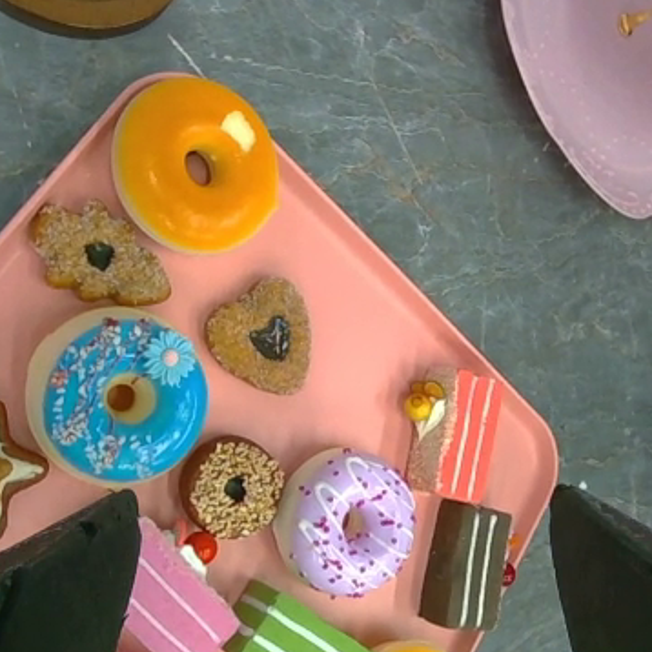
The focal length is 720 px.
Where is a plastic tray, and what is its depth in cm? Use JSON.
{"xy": [379, 332], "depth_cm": 36.5}
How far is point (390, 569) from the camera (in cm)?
33.4
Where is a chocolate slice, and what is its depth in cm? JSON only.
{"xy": [468, 549], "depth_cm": 37.1}
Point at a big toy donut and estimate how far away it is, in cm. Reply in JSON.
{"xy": [343, 527], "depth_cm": 33.5}
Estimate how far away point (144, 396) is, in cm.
28.1
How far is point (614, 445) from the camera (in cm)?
47.3
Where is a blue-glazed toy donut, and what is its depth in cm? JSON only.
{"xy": [115, 390], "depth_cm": 28.3}
